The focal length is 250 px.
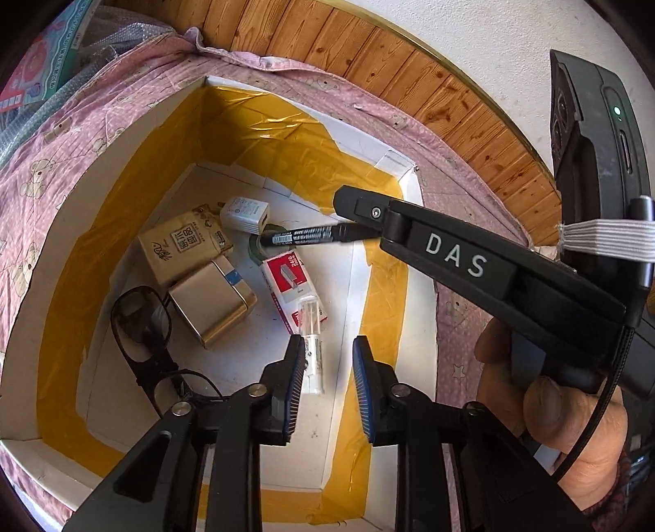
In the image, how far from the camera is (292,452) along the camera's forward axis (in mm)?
180

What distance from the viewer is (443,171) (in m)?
0.529

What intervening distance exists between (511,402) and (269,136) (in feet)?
0.893

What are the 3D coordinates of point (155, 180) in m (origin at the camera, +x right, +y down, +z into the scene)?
(-0.153, -0.086, 0.174)

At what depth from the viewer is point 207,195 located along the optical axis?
240 millimetres

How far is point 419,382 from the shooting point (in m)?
0.129

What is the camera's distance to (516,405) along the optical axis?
7.8 cm

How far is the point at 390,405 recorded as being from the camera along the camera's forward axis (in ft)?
0.244

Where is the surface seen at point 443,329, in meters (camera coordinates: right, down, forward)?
(0.161, 0.072, 0.317)

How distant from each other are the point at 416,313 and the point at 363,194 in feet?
0.272

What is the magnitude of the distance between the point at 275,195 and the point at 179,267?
148 mm

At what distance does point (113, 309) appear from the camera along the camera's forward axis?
0.149 meters

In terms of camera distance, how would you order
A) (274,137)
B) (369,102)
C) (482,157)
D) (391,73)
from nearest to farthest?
(274,137)
(391,73)
(369,102)
(482,157)

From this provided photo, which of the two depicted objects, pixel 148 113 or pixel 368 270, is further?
pixel 368 270

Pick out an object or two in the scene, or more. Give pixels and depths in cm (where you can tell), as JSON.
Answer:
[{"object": "white cardboard box", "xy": [393, 161], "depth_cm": 22.2}, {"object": "brown tissue pack", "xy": [180, 245], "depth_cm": 18.6}, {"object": "red-and-white staple box", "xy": [287, 278], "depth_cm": 22.2}, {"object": "marker", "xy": [303, 235]}, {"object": "clear tube", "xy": [311, 348]}, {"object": "white charger", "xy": [246, 213], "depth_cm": 22.4}]

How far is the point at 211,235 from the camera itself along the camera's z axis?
20.2 cm

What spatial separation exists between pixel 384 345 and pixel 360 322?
0.224 feet

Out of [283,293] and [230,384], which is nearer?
[230,384]
